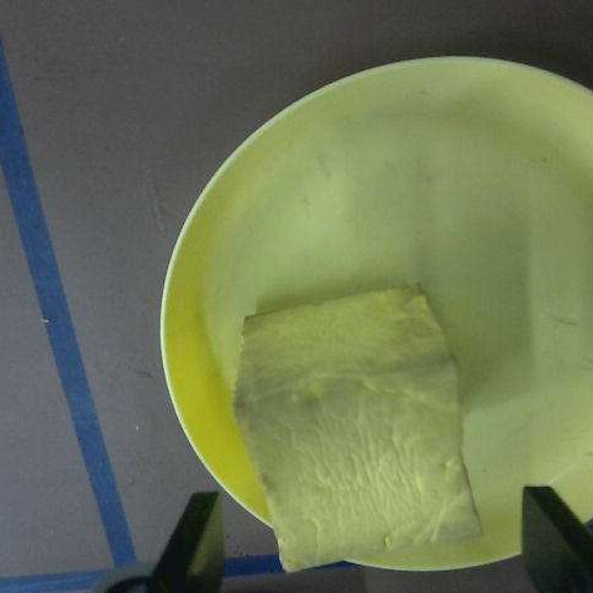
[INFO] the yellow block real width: 60 millimetres.
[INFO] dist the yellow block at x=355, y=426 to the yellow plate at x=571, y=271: 100 millimetres.
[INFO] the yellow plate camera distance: 200 millimetres.
